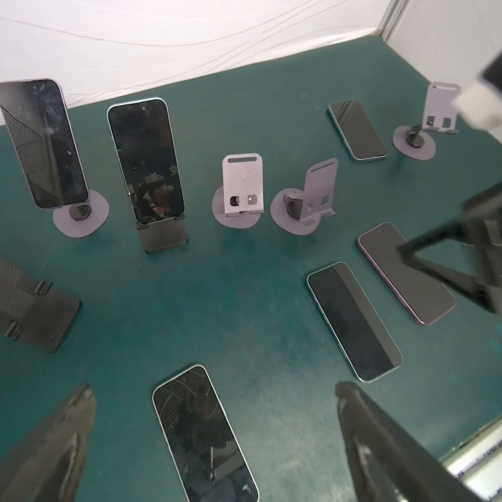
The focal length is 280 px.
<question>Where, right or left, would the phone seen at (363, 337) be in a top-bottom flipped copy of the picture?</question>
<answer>right</answer>
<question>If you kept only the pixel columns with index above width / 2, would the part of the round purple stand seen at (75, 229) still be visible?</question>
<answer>no</answer>
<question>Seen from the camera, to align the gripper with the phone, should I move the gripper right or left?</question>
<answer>right</answer>
